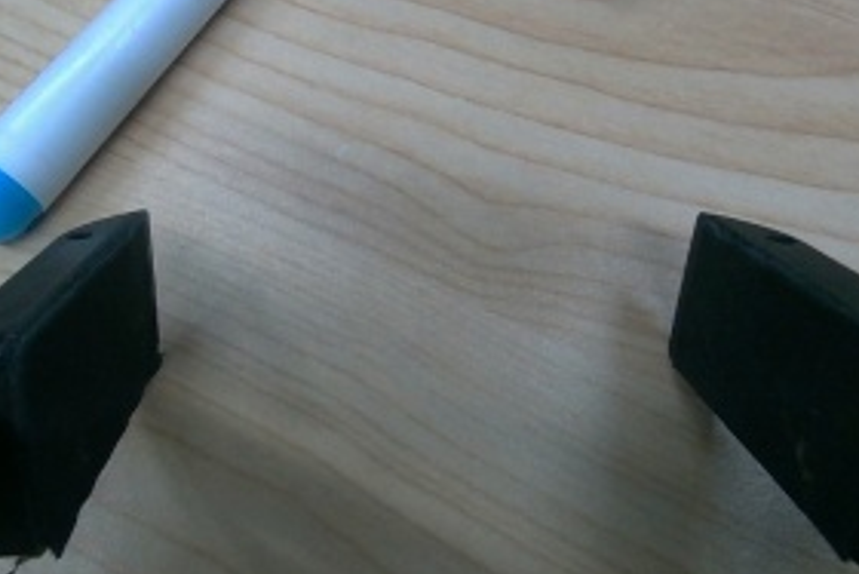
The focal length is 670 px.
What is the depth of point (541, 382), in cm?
10.0
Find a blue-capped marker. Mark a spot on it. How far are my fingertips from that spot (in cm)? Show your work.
Where the fingertips would meet: pixel (401, 259), depth ≈ 11.2 cm
Blue-capped marker: pixel (23, 161), depth ≈ 10.6 cm
Forward = object depth - fingertip depth = 10.6 - 11.2 = -0.6 cm
Right of the fingertips ≈ -6.1 cm
Down from the fingertips ≈ -1.6 cm
Straight-line distance = sqrt(forward^2 + right^2 + down^2) = sqrt((-0.6)^2 + (-6.1)^2 + (-1.6)^2) = 6.3 cm
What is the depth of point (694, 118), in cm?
12.2
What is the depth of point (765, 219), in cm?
11.2
